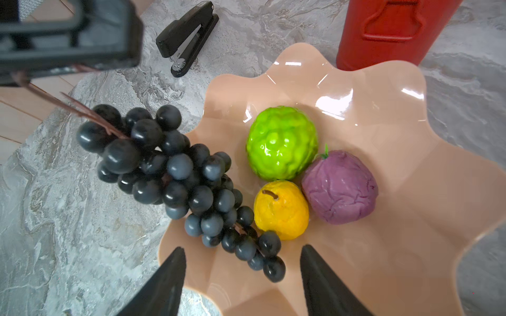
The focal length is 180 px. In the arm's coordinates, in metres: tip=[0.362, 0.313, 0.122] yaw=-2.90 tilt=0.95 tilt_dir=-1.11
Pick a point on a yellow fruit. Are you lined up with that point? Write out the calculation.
Yellow fruit: at (280, 208)
Going straight down, the gripper lands at: (258, 252)
Error right in the image ≈ 0.021 m
Error up in the image ≈ 0.029 m
Image right, in the arm's axes = (cos(yaw), sin(yaw)) = (cos(-2.90), sin(-2.90)) = (-0.971, -0.239)
Image up, in the arm's axes = (-sin(yaw), cos(yaw)) = (0.239, -0.971)
Move = error right × image right + error up × image up = 0.021 × (-0.971, -0.239) + 0.029 × (0.239, -0.971) = (-0.013, -0.033) m
Goal = tip + move = (0.362, 0.313) + (-0.013, -0.033) = (0.349, 0.280) m
Distance to move = √((-0.013)² + (-0.033)²) = 0.035 m
Lined up (within 0.02 m)? 0.035 ≥ 0.02, so no
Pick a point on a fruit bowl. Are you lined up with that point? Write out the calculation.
Fruit bowl: at (394, 253)
Going straight down, the gripper lands at: (258, 252)
Error right in the image ≈ 0.098 m
Error up in the image ≈ -0.002 m
Image right, in the arm's axes = (cos(yaw), sin(yaw)) = (cos(-2.90), sin(-2.90)) = (-0.971, -0.239)
Image up, in the arm's axes = (-sin(yaw), cos(yaw)) = (0.239, -0.971)
Move = error right × image right + error up × image up = 0.098 × (-0.971, -0.239) + (-0.002) × (0.239, -0.971) = (-0.096, -0.021) m
Goal = tip + move = (0.362, 0.313) + (-0.096, -0.021) = (0.266, 0.292) m
Distance to move = √((-0.096)² + (-0.021)²) = 0.098 m
Lined up (within 0.02 m)? 0.098 ≥ 0.02, so no
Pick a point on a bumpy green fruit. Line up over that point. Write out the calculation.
Bumpy green fruit: at (282, 146)
Going straight down, the gripper lands at: (258, 252)
Error right in the image ≈ 0.028 m
Error up in the image ≈ 0.073 m
Image right, in the arm's axes = (cos(yaw), sin(yaw)) = (cos(-2.90), sin(-2.90)) = (-0.971, -0.239)
Image up, in the arm's axes = (-sin(yaw), cos(yaw)) = (0.239, -0.971)
Move = error right × image right + error up × image up = 0.028 × (-0.971, -0.239) + 0.073 × (0.239, -0.971) = (-0.010, -0.078) m
Goal = tip + move = (0.362, 0.313) + (-0.010, -0.078) = (0.352, 0.235) m
Distance to move = √((-0.010)² + (-0.078)²) = 0.079 m
Already lined up (within 0.02 m)? 0.079 ≥ 0.02, so no
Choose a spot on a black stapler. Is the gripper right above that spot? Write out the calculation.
Black stapler: at (181, 40)
Going straight down, the gripper lands at: (258, 252)
Error right in the image ≈ -0.121 m
Error up in the image ≈ 0.310 m
Image right, in the arm's axes = (cos(yaw), sin(yaw)) = (cos(-2.90), sin(-2.90)) = (-0.971, -0.239)
Image up, in the arm's axes = (-sin(yaw), cos(yaw)) = (0.239, -0.971)
Move = error right × image right + error up × image up = -0.121 × (-0.971, -0.239) + 0.310 × (0.239, -0.971) = (0.192, -0.272) m
Goal = tip + move = (0.362, 0.313) + (0.192, -0.272) = (0.554, 0.041) m
Distance to move = √(0.192² + (-0.272)²) = 0.333 m
Lined up (within 0.02 m)? 0.333 ≥ 0.02, so no
